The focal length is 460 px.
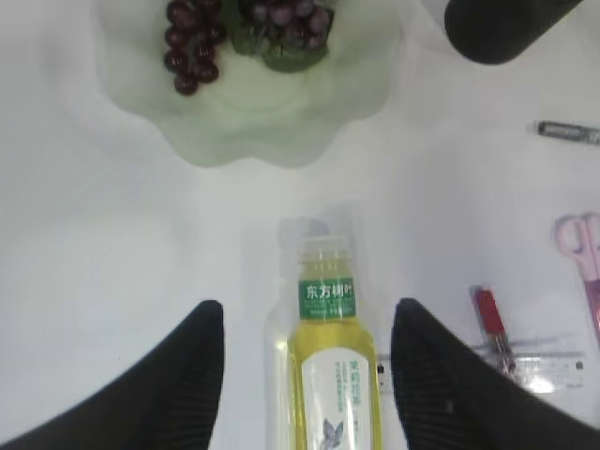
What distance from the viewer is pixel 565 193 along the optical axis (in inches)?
15.63

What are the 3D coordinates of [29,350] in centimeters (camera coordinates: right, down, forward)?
(-20.2, 10.5, 34.7)

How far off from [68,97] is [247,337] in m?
0.239

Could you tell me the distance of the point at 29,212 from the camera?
14.21 inches

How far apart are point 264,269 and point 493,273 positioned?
188 millimetres

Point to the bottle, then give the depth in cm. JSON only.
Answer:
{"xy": [331, 356], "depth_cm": 30.3}

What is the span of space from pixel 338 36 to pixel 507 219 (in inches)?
8.33

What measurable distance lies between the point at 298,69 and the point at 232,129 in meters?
0.076

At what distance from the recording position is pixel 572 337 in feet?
1.248

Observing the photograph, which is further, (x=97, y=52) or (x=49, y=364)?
(x=97, y=52)

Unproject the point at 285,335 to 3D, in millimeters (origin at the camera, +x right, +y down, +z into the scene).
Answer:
(-12, 98, 363)

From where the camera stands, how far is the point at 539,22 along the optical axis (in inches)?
13.58

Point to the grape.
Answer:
[281, 13]

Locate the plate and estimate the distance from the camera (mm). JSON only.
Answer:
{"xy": [247, 131], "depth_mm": 381}

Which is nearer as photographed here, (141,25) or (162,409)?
(162,409)

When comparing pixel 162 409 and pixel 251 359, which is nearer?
pixel 162 409

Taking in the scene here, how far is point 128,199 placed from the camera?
36.8 centimetres

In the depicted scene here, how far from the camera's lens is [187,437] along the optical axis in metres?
0.087

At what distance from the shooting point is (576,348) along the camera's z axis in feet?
1.244

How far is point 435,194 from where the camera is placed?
38.8 centimetres
